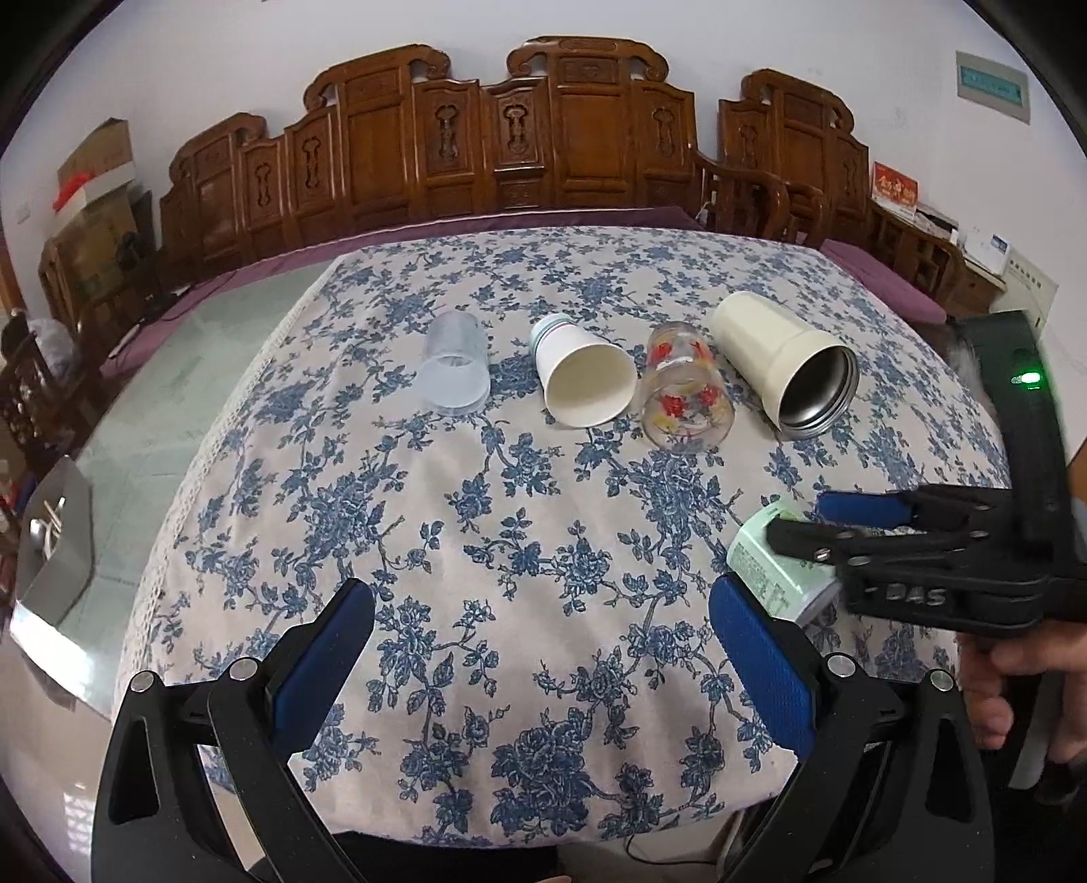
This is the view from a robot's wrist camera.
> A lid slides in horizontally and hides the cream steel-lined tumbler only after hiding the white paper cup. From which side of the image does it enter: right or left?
left
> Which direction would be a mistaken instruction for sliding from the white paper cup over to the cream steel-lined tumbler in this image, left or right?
left
